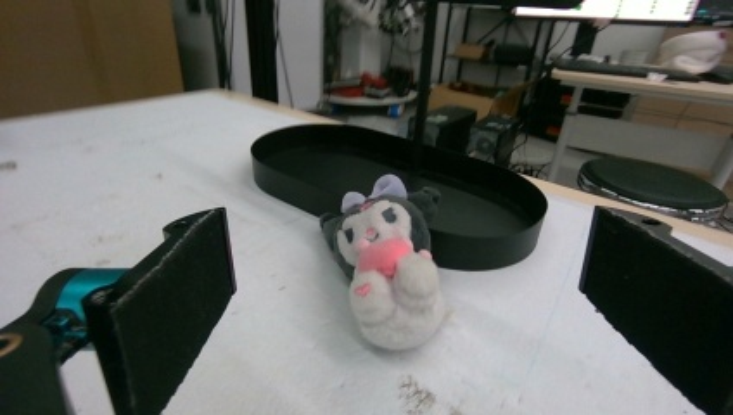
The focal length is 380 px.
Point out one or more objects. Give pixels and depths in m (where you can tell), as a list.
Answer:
- small plush toy [386,260]: 0.190 m
- black oval tray [484,237]

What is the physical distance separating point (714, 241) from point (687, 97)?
1132 millimetres

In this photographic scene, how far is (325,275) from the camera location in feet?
0.845

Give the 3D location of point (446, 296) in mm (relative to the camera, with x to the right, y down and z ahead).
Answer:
(54, 58, 246)

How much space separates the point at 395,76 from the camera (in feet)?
10.728

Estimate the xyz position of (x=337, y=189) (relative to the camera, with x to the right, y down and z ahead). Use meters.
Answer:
(-0.026, -0.019, 0.370)

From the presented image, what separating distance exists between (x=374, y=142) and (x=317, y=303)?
10.15 inches

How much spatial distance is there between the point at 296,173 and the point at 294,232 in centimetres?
11.0

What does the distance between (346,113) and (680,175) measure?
92.44 inches

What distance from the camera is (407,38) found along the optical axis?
3.140m

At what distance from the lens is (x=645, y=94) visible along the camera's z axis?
1.233 meters

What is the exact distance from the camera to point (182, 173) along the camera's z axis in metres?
0.384

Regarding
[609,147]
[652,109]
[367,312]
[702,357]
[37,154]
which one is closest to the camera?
[702,357]

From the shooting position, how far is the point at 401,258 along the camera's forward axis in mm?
188

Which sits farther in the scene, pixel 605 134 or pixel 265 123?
pixel 605 134

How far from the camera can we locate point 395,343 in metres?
0.186

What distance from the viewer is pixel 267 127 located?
0.529 metres

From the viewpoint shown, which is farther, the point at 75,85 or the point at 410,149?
the point at 75,85
